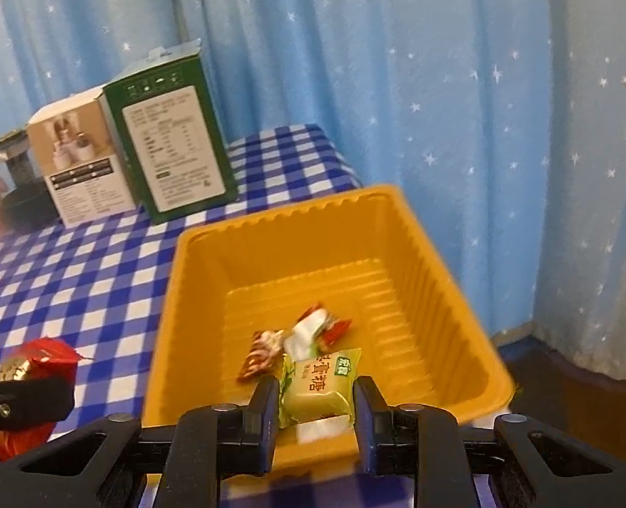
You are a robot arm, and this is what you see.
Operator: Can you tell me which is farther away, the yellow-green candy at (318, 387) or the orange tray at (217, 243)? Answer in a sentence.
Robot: Comparing the yellow-green candy at (318, 387) with the orange tray at (217, 243), the object at greater depth is the orange tray.
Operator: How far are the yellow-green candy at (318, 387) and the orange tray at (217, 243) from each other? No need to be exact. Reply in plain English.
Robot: Straight-line distance, the yellow-green candy at (318, 387) to the orange tray at (217, 243): 32 cm.
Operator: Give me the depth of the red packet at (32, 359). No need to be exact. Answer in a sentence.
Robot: Measured from the camera, the red packet at (32, 359) is 17 cm away.
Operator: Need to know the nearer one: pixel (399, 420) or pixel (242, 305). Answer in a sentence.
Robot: In the depth comparison of pixel (399, 420) and pixel (242, 305), the closer one is pixel (399, 420).
